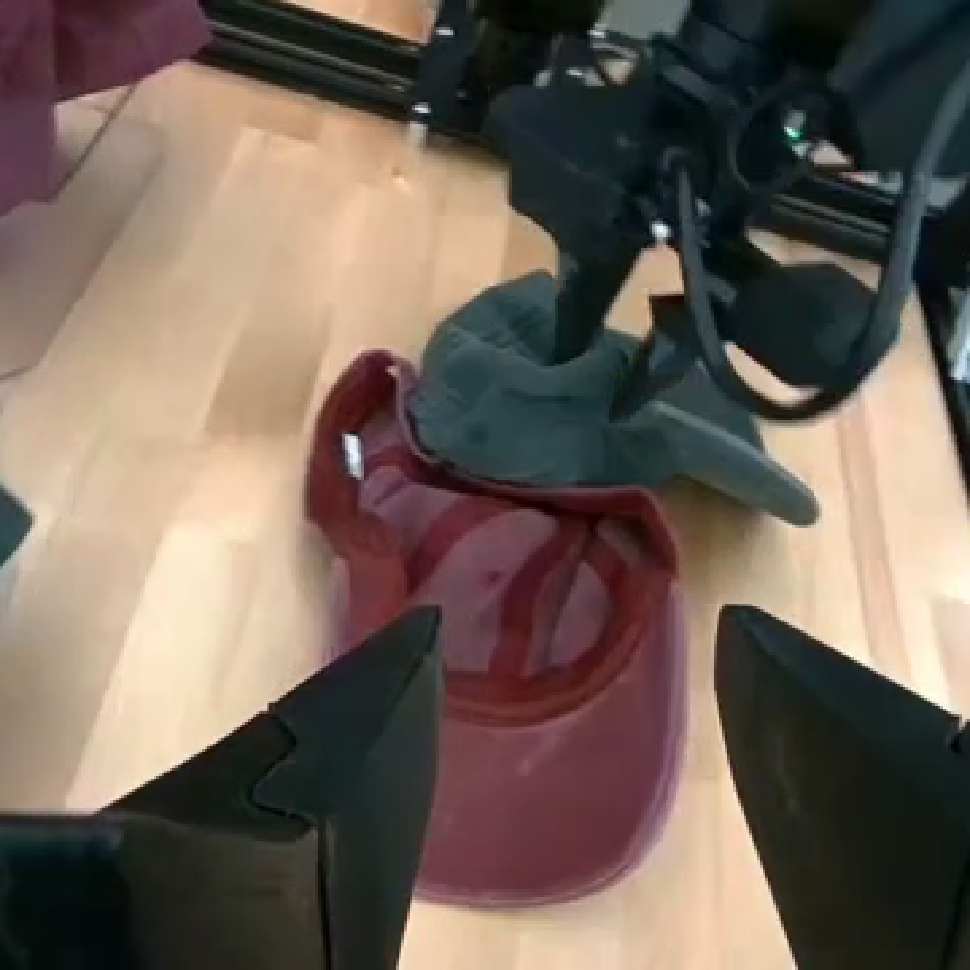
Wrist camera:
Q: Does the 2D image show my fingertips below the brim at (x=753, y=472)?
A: yes
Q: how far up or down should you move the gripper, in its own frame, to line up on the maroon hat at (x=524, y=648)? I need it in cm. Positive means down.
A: +15.8
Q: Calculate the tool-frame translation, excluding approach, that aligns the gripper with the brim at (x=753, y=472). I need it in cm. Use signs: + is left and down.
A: [-12.8, +8.6]
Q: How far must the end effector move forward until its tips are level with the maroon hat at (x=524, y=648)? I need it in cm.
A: 27.3
